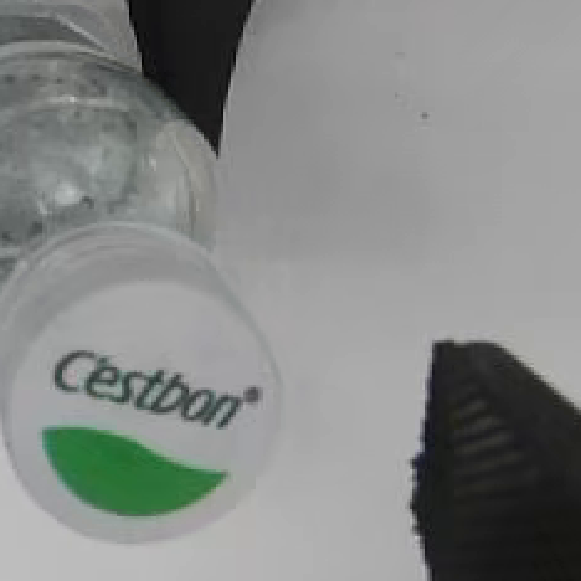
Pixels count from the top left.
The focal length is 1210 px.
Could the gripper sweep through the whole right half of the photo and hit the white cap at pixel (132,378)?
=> no
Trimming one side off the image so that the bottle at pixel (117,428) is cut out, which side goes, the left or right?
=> left
